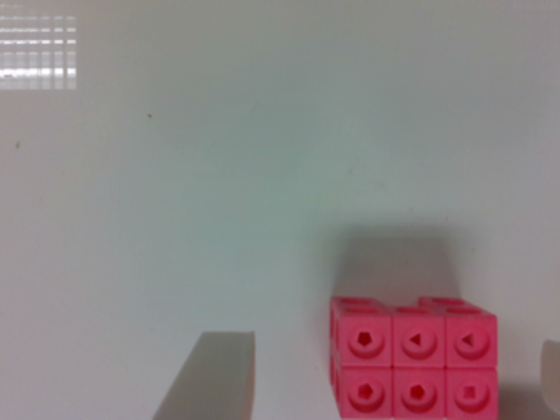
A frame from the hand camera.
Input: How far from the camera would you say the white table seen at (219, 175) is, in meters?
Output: Roughly 0.238 m.
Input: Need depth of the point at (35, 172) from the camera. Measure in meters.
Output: Roughly 0.238 m.
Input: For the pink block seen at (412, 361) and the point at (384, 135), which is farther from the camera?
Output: The point at (384, 135).
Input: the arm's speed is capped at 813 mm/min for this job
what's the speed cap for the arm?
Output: 813 mm/min
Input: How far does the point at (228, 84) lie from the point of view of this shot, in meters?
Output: Roughly 0.237 m.
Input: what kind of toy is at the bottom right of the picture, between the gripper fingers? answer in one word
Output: blocks
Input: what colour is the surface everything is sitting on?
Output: white or pale grey
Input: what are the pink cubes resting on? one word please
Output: table
